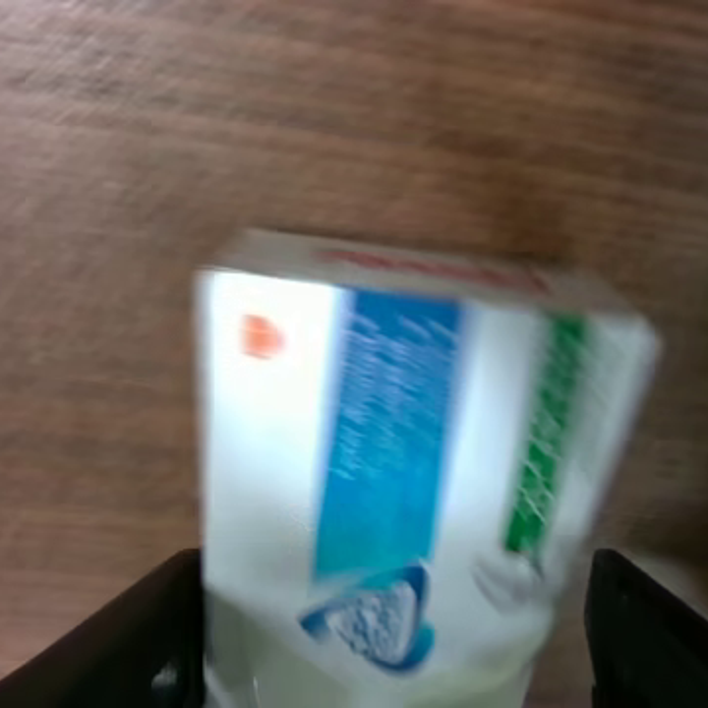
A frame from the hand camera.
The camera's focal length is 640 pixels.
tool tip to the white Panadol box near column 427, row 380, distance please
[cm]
4.1

